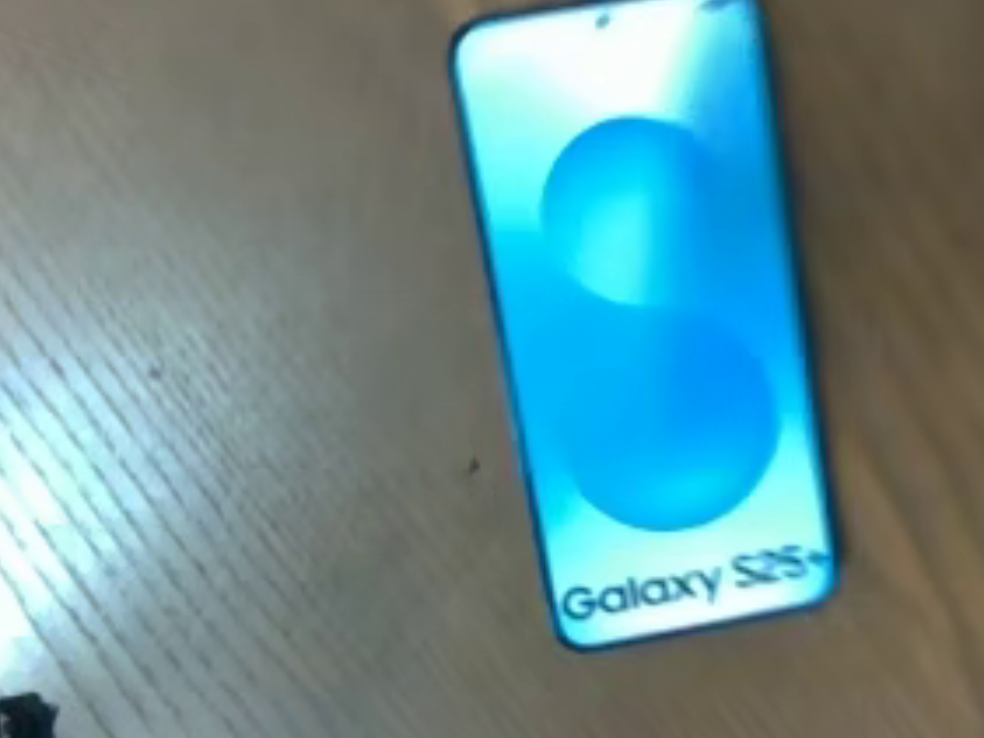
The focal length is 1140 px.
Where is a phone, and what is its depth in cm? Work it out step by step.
Position in the image: (618, 99)
Opposite edges: (601, 3), (700, 628)
Apparent size = √((700 - 601)² + (628 - 3)²) = 633 px
Real size ≈ 16.0 cm
Distance = focal length · real size / apparent size = 1140 · 16.0 / 633 = 28.8 cm
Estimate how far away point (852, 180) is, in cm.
29.1
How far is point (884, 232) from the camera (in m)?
0.29
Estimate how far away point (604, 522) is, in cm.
29.3
